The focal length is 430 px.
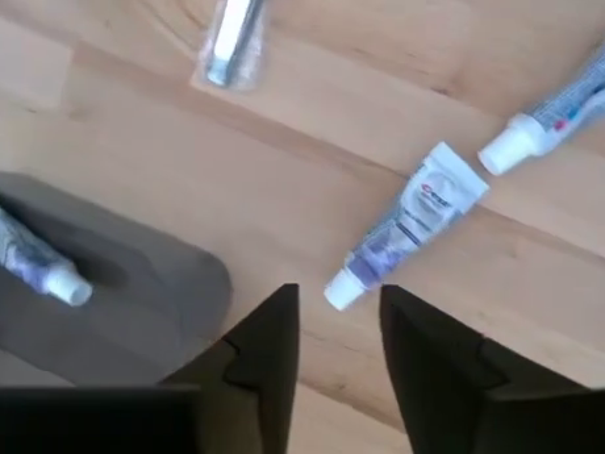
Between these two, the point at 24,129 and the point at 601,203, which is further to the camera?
the point at 24,129

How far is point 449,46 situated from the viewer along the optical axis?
22.3 centimetres

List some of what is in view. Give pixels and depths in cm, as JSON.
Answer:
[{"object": "small silvery tube", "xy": [234, 30], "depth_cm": 23.4}, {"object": "white toothpaste tube", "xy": [408, 223], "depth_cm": 21.5}]

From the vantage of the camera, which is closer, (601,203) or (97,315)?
(601,203)

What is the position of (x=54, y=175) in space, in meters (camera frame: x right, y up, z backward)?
(-0.161, 0.033, -0.275)

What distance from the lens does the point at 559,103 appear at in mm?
199

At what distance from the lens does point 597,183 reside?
8.45 inches

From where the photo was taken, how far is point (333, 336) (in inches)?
9.75

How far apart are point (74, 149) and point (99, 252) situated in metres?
0.067

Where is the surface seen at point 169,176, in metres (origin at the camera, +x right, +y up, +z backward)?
(-0.081, 0.030, -0.260)

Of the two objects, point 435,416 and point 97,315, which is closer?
point 435,416

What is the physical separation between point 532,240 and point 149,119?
0.229 m

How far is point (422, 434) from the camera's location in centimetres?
7.9

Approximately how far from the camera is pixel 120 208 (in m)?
0.268

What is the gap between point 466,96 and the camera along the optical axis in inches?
8.81

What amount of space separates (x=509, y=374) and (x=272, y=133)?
0.204m

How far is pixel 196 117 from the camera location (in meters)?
0.253

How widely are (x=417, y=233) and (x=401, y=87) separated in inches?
3.15
